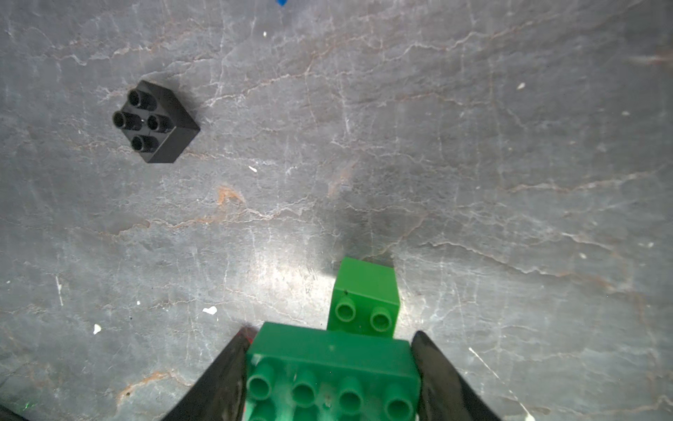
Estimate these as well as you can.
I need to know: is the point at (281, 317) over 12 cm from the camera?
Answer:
Yes
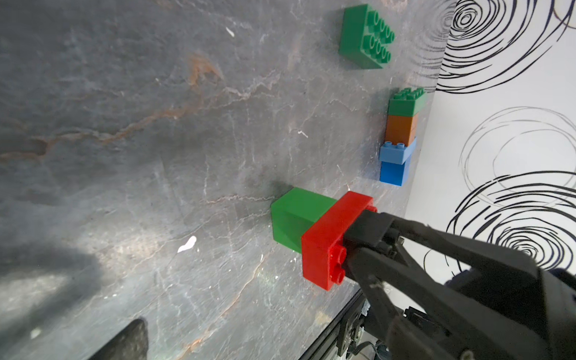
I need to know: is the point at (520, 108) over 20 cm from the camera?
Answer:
Yes
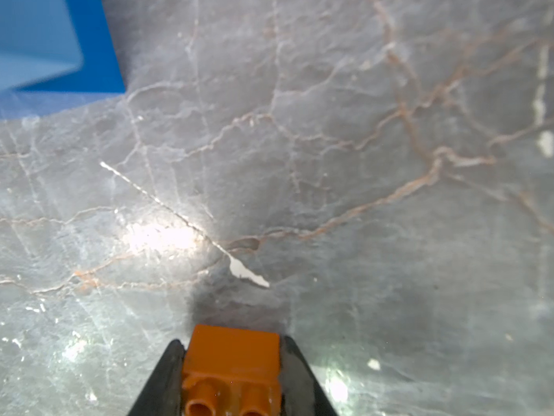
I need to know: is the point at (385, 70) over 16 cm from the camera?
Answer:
No
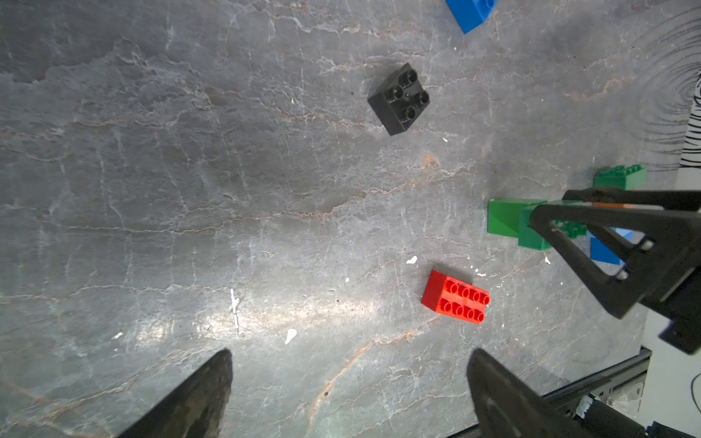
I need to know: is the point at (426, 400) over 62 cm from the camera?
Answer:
No
